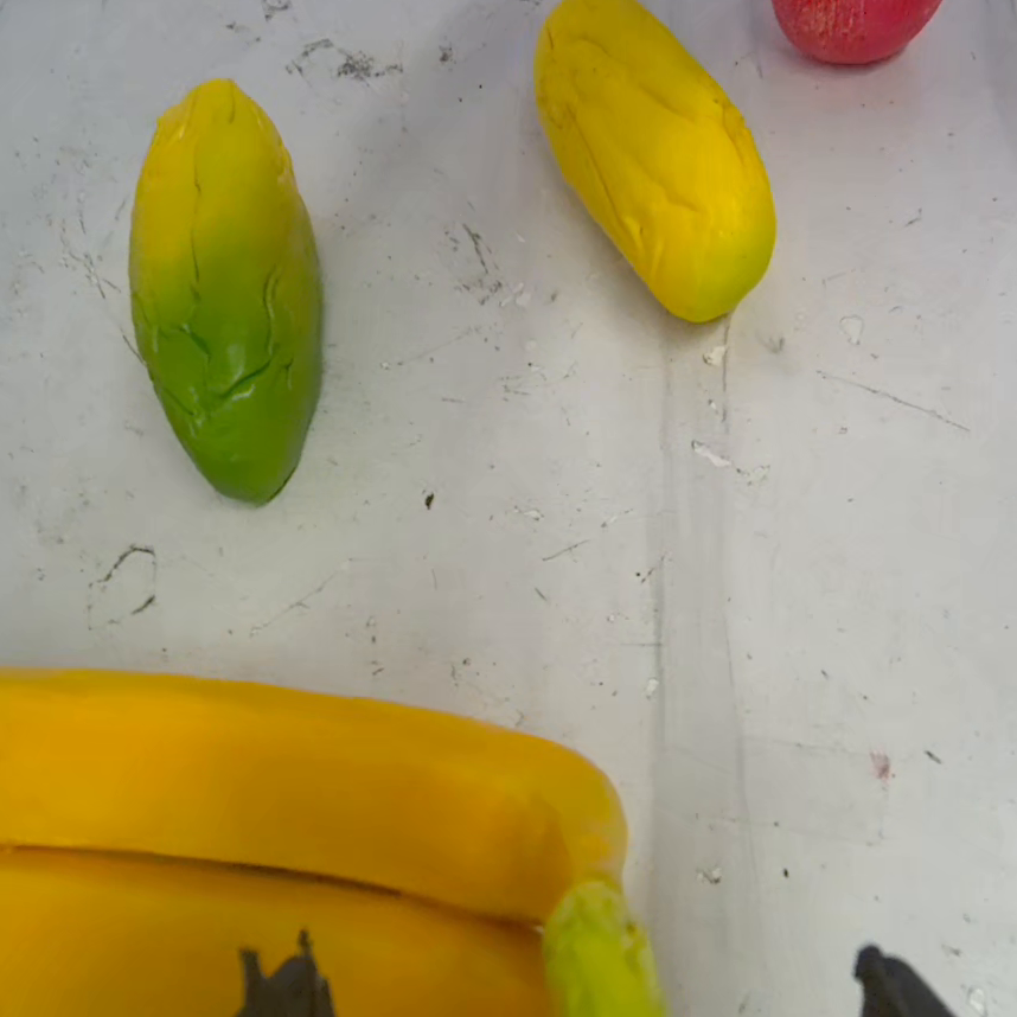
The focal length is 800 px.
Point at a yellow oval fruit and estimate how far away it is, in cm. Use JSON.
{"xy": [638, 120], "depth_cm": 22.1}
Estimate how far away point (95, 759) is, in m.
0.152
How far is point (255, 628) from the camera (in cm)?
21.3
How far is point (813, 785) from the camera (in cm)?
18.1
